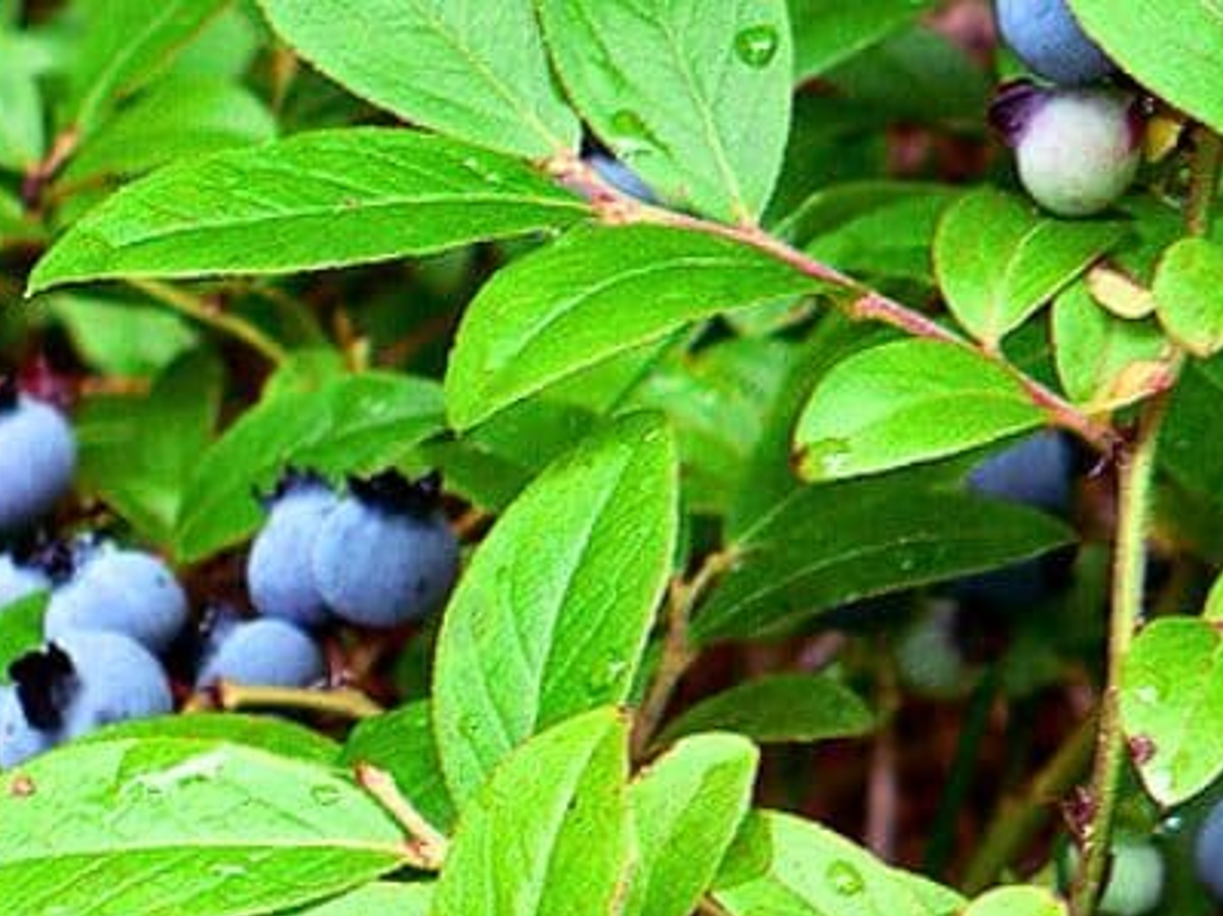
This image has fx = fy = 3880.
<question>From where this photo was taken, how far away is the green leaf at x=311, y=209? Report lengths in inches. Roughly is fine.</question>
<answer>7 in</answer>
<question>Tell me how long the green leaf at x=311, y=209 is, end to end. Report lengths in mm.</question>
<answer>25 mm</answer>
